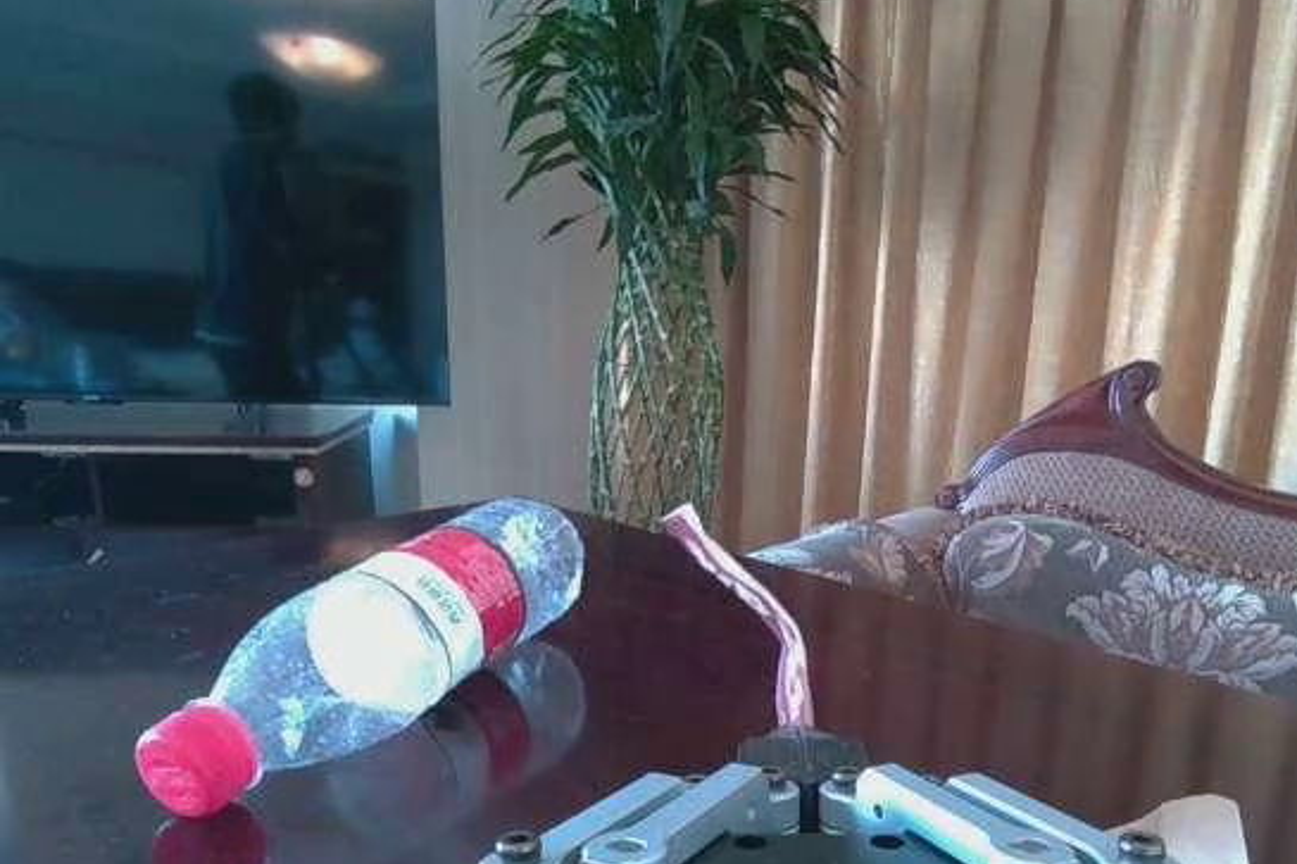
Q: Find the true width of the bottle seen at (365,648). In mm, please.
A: 61 millimetres
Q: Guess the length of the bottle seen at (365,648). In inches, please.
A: 7.9 inches
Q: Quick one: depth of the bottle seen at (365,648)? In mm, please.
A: 329 millimetres
